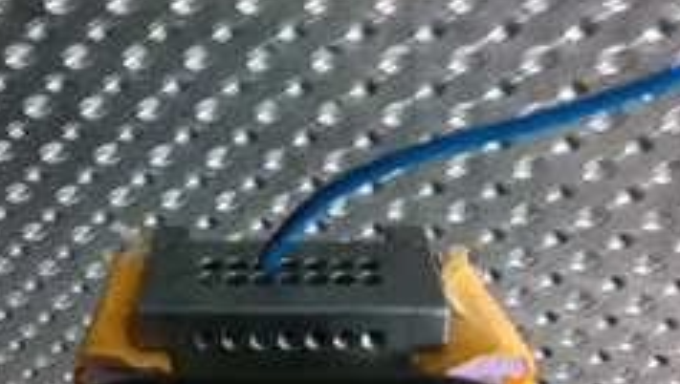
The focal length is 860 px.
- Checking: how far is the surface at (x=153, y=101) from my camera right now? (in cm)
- 27.8 cm from the camera.
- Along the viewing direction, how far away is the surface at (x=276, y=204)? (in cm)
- 29.9 cm.
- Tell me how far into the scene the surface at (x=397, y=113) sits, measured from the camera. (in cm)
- About 26.7 cm.
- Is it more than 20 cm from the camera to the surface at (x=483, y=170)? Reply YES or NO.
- YES
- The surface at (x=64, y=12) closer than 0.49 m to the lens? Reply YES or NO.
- YES
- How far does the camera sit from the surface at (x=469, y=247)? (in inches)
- It's 11.9 in away.
